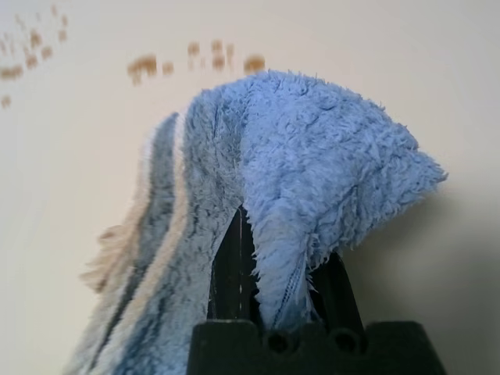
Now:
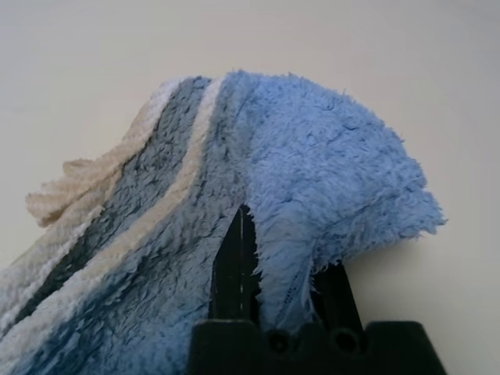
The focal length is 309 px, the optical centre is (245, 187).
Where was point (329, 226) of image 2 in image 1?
moved
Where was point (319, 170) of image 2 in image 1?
moved
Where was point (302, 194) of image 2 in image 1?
moved
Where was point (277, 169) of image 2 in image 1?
moved
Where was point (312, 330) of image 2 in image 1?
on the gripper
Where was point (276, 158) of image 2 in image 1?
moved
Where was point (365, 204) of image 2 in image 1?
moved
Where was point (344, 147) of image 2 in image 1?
moved
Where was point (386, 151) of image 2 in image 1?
moved
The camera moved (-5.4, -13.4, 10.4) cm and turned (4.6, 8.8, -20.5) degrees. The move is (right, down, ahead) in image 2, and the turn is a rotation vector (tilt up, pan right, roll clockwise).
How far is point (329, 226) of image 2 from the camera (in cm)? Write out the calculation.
Same point in image 1: it moved, so can't triangulate
Depth: about 8.5 cm
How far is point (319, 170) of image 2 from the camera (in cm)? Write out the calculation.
Same point in image 1: it moved, so can't triangulate
Depth: about 9.2 cm
